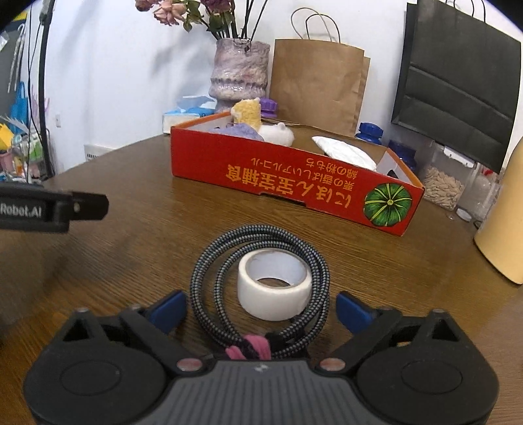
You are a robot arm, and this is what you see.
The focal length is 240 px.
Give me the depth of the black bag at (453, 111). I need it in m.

In this image, the depth of the black bag at (453, 111) is roughly 0.298 m.

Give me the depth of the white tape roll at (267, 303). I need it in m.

In this image, the depth of the white tape roll at (267, 303) is roughly 0.141 m.

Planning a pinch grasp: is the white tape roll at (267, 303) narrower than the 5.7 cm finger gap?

Yes

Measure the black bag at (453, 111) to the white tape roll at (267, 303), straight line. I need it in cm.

The real-world distance between the black bag at (453, 111) and the white tape roll at (267, 303) is approximately 47.0 cm.

